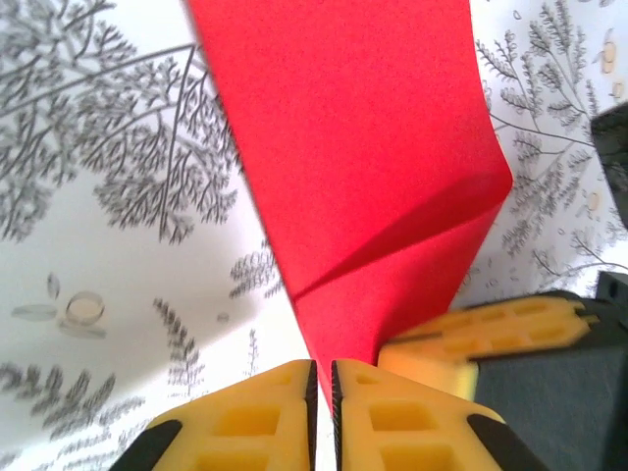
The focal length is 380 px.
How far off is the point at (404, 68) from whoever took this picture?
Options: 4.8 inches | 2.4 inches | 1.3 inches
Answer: 4.8 inches
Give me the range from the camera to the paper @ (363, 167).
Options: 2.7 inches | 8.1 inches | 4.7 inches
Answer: 4.7 inches
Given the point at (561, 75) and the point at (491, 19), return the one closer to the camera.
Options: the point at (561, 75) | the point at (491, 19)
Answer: the point at (491, 19)
